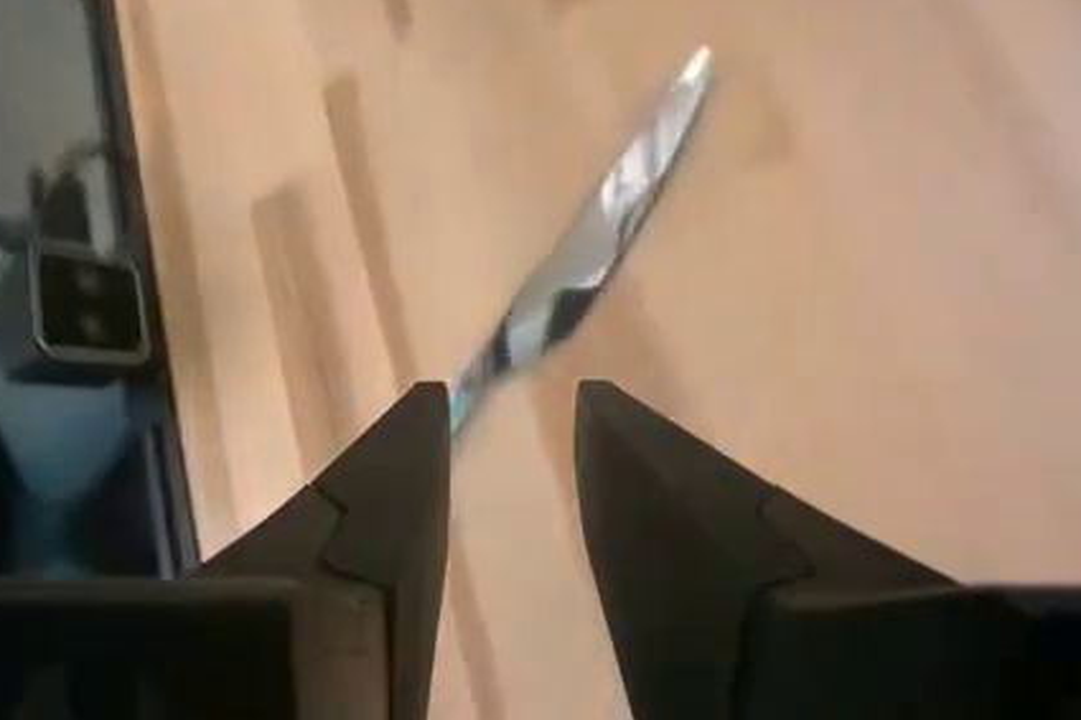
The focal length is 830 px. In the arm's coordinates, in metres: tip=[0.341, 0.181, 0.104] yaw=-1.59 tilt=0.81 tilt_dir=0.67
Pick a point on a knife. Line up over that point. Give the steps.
Knife: at (596, 225)
Where the gripper would land: (737, 435)
Gap right in the picture: about -0.034 m
Gap up in the picture: about 0.059 m
Picture right, in the arm's axes = (cos(yaw), sin(yaw)) = (cos(-1.59), sin(-1.59)) = (-0.019, -1.000)
Picture up, in the arm's axes = (-sin(yaw), cos(yaw)) = (1.000, -0.019)
Move = gap right * picture right + gap up * picture up = -0.034 * (-0.019, -1.000) + 0.059 * (1.000, -0.019) = (0.060, 0.033) m
New position = tip + move = (0.341, 0.181) + (0.060, 0.033) = (0.401, 0.214) m
Length of the move = sqrt(0.060^2 + 0.033^2) = 0.068 m
Lined up already (within 0.02 m)? 0.068 >= 0.02, so no
